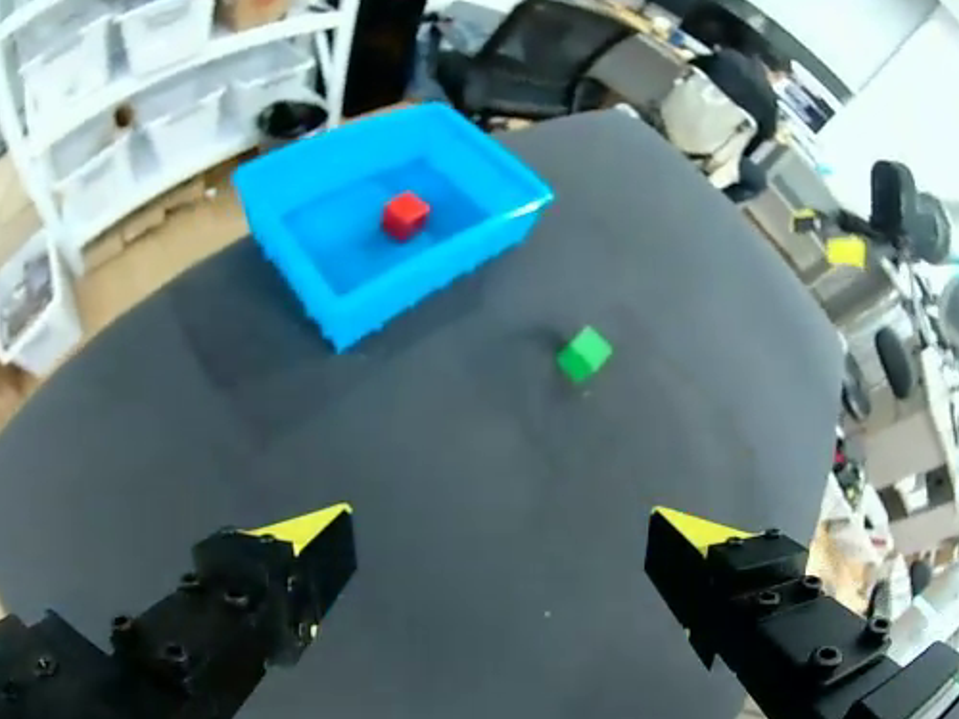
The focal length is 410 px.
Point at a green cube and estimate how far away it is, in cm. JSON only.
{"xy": [587, 353], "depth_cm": 33.0}
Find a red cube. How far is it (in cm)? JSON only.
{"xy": [403, 215], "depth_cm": 32.5}
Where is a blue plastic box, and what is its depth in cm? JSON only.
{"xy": [315, 196], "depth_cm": 33.0}
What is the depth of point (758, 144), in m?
1.580
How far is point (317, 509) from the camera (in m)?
0.235
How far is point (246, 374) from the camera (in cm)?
25.4
